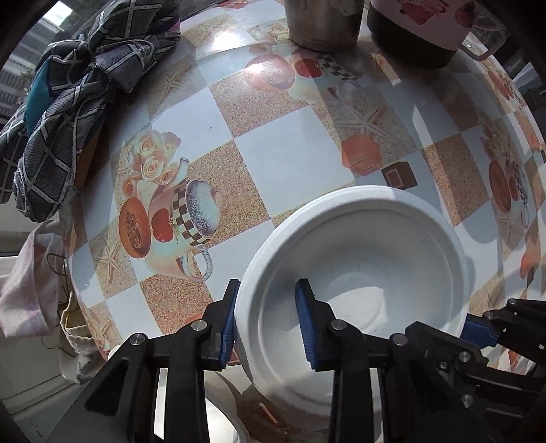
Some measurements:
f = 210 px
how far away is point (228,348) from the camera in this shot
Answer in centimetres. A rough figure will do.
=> 8cm
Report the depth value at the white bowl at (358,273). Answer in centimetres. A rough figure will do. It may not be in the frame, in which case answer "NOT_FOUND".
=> 12cm
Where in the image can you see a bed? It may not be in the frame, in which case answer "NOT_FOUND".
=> NOT_FOUND
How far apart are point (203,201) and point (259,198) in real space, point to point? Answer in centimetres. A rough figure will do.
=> 4cm
